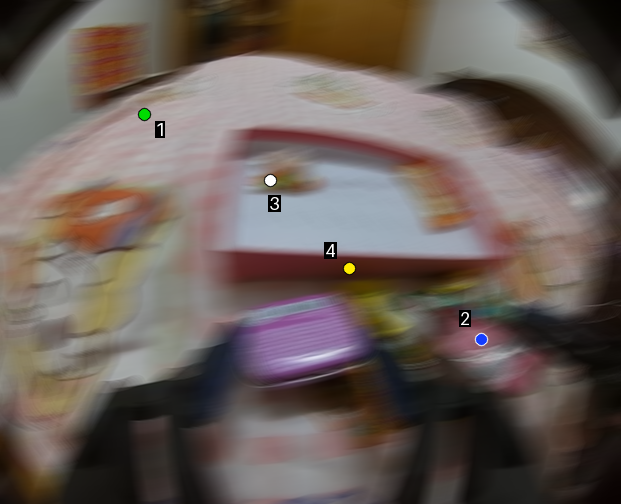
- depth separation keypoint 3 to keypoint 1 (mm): 152
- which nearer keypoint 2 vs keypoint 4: keypoint 2
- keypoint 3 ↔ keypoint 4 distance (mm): 110
